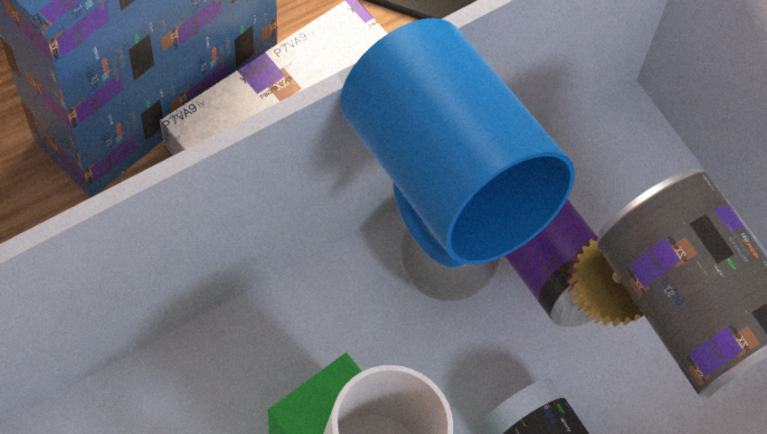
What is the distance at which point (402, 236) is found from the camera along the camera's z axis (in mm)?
1043

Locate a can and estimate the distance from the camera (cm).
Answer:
(694,278), 86.1 cm

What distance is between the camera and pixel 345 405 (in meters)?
0.909

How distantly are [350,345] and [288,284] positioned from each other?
0.060 metres

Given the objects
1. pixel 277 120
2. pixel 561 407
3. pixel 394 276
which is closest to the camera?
pixel 277 120

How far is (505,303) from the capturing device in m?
1.072

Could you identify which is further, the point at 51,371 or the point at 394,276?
the point at 394,276

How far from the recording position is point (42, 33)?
0.898 m

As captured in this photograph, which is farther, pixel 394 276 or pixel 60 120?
pixel 394 276

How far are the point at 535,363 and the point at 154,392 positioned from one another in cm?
25.0

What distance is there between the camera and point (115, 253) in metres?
0.902

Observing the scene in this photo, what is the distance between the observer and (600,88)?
1120mm

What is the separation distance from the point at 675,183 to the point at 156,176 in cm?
28.1

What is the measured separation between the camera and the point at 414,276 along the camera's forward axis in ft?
3.388

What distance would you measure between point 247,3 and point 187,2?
0.072m

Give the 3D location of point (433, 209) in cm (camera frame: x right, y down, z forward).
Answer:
(2.6, -0.4, 83.8)

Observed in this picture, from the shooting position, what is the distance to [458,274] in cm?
102.0

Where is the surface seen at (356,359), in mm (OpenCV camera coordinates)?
(-17, 93, 1051)
